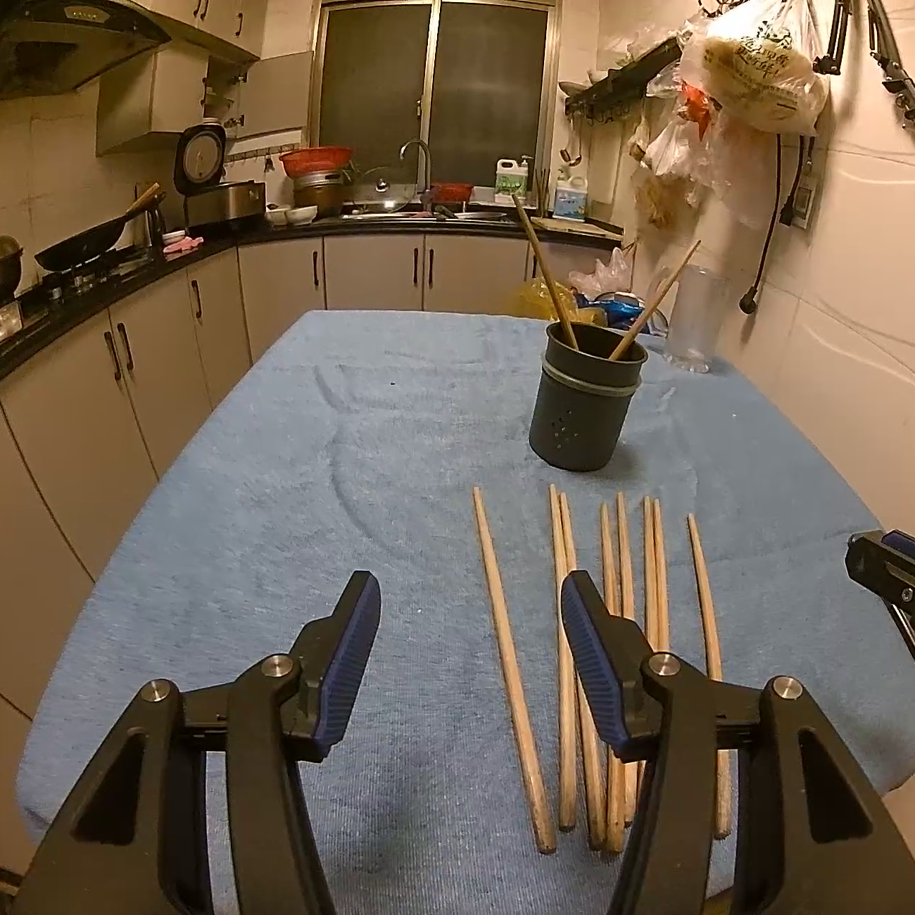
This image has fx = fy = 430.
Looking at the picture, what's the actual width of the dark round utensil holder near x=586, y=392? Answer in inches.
2.8 in.
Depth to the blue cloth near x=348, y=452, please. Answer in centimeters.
33.6 cm.
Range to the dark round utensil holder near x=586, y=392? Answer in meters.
0.300 m.
